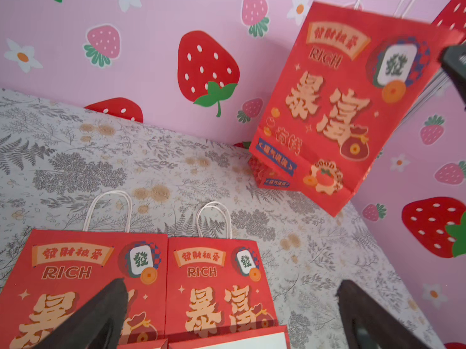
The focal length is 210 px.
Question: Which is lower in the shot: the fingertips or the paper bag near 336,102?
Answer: The fingertips are lower in the shot.

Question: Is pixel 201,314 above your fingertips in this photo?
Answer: No.

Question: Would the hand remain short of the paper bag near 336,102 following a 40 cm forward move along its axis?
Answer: No

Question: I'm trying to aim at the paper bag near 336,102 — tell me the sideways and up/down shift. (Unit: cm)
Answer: Just 15.2 cm to the right and 2.4 cm up.

